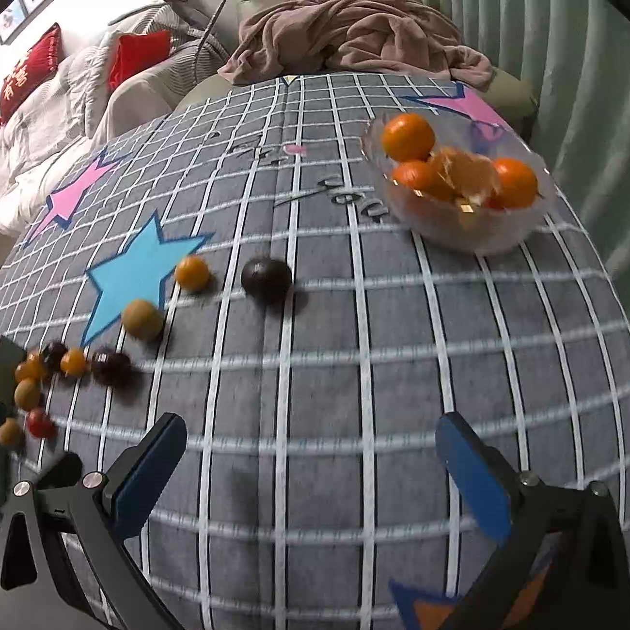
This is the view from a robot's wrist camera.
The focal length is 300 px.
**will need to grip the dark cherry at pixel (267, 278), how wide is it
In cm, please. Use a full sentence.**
The real-world width of the dark cherry at pixel (267, 278) is close to 2.7 centimeters.

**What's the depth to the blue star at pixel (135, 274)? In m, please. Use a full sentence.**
The depth of the blue star at pixel (135, 274) is 0.198 meters.

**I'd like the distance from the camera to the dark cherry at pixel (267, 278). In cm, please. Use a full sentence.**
The range from the camera to the dark cherry at pixel (267, 278) is 15.1 centimeters.

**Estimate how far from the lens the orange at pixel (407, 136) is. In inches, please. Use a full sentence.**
Relative to the camera, the orange at pixel (407, 136) sits at a depth of 6.0 inches.

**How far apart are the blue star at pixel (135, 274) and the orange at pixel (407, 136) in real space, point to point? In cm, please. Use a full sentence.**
A straight line from the blue star at pixel (135, 274) to the orange at pixel (407, 136) would be 21.6 centimeters long.

